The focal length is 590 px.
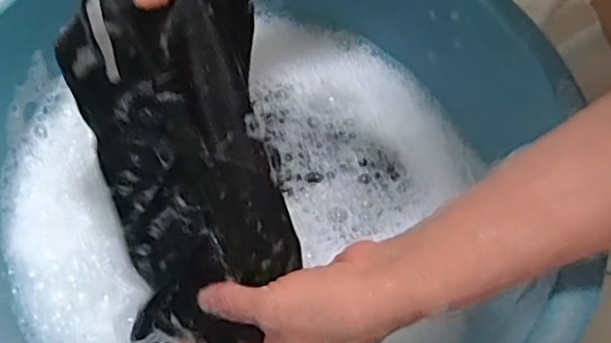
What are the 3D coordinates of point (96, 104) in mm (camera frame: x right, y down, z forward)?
(-119, -39, 324)

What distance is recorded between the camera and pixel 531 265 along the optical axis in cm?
28.0

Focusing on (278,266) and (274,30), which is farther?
(274,30)

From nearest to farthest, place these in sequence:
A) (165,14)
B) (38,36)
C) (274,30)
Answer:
(165,14), (38,36), (274,30)

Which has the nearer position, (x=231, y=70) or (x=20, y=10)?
(x=231, y=70)

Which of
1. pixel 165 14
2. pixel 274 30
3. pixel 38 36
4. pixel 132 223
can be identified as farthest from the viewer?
pixel 274 30

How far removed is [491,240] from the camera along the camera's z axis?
282 millimetres

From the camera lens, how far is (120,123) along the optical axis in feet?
1.08

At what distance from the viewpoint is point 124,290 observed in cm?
38.2

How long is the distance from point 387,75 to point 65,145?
0.26 metres

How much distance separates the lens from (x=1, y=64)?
0.38 meters

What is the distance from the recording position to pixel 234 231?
331mm

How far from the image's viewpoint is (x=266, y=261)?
0.33 m

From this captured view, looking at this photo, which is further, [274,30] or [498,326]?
[274,30]

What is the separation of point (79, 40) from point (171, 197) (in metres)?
0.10

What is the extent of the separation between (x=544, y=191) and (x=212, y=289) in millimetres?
170

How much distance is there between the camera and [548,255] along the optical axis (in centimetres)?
27.8

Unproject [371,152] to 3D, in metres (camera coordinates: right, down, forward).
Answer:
(0.047, -0.014, 0.458)

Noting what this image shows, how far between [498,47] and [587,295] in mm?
177

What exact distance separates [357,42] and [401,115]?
73 mm

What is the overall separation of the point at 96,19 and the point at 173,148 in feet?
0.27

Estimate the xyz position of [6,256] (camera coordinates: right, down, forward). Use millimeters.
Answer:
(-206, 59, 384)

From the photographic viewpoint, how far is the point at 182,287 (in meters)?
0.36
